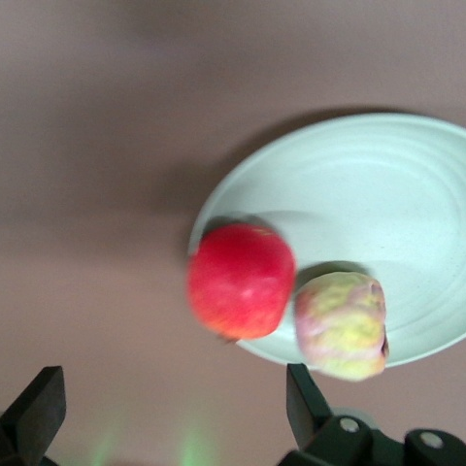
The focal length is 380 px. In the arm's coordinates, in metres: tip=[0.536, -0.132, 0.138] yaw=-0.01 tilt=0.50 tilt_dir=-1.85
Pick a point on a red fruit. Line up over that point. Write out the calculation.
Red fruit: pixel (242, 266)
Where the gripper would land: (209, 218)
Gap right in the picture ~ 0.025 m
Gap up in the picture ~ -0.010 m
Picture right, in the arm's axes = (cos(yaw), sin(yaw)) = (cos(-0.01), sin(-0.01)) = (1.000, -0.010)
Picture up, in the arm's axes = (-sin(yaw), cos(yaw)) = (0.010, 1.000)
Move = gap right * picture right + gap up * picture up = 0.025 * (1.000, -0.010) + (-0.010) * (0.010, 1.000) = (0.025, -0.010) m
Goal = tip + move = (0.536, -0.132) + (0.025, -0.010) = (0.561, -0.142) m
Length of the move = sqrt(0.025**2 + (-0.010)**2) = 0.027 m
Lined up to begin with (within 0.02 m)? 0.027 >= 0.02, so no
